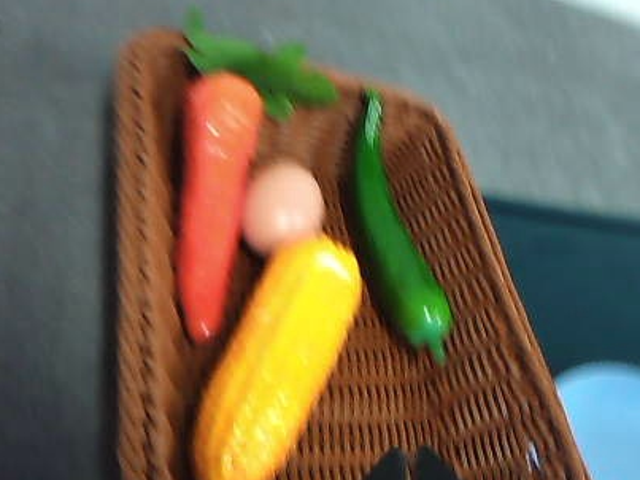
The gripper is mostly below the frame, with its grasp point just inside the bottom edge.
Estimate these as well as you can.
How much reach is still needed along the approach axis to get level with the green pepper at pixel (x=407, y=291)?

approximately 9.8 inches

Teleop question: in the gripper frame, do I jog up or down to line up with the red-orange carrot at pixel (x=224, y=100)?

up

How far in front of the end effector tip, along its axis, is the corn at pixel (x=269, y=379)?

approximately 6.2 inches

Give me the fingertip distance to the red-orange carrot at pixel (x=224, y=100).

approximately 11.2 inches

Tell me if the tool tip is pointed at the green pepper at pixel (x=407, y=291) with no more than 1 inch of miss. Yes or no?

no

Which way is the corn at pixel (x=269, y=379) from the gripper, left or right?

left

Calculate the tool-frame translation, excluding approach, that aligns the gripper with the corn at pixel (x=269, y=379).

left by 2.3 inches, then down by 2.5 inches

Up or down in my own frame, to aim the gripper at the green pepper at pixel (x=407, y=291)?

down

